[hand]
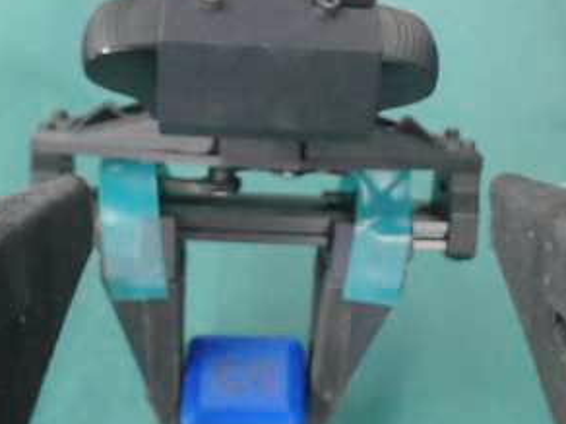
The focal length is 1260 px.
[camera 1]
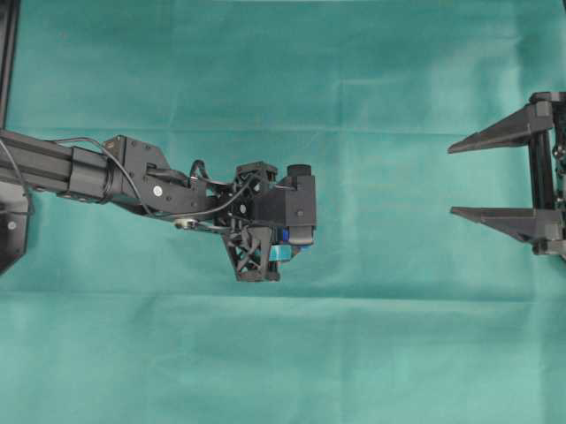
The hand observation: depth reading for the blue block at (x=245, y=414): 39.3 cm
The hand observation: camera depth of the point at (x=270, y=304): 49.3 cm
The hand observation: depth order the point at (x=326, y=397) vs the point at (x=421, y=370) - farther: the point at (x=421, y=370)
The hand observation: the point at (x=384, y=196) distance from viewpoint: 35.8 cm
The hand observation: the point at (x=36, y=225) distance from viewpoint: 13.5 cm
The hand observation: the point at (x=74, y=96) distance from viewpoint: 57.3 cm
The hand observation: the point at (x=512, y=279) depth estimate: 15.0 cm
